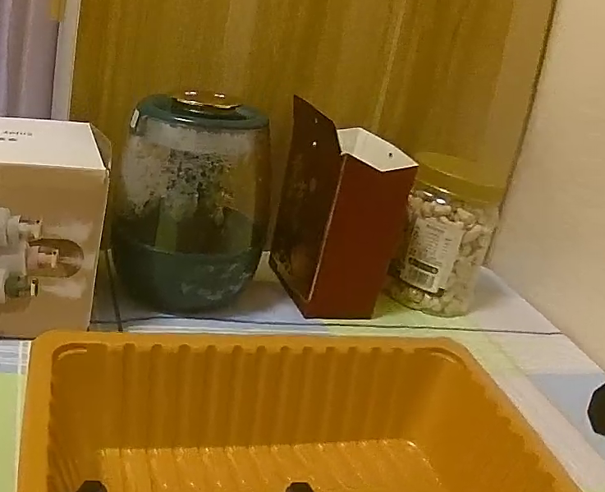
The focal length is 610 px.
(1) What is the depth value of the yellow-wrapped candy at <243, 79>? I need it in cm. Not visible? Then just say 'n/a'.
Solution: n/a
(2) Where in the image do you see a dark red carton, and how far from the camera (in cm)? Not visible? Then just say 'n/a'.
Solution: <339, 220>, 49.5 cm
(3) Find an orange plastic tray. Give the pixel, then the depth in cm. Not visible? Then just say 'n/a'.
Solution: <528, 434>, 32.6 cm
(4) What depth would a depth sensor at the camera report for the point at <158, 208>? I need it in cm.
Solution: 44.1 cm
